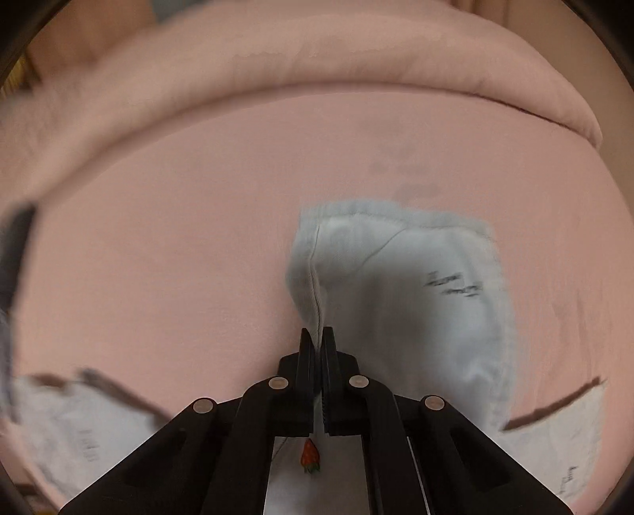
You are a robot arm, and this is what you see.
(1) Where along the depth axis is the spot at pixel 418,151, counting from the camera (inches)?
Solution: 8.4 inches
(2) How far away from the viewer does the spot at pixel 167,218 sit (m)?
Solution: 0.216 metres
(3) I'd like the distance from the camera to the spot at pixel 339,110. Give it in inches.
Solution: 9.7 inches
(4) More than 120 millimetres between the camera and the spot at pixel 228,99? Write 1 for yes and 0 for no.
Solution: 1
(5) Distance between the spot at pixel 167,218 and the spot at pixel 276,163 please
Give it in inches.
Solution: 4.9 inches
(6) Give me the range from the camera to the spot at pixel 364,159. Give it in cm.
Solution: 21.4 centimetres
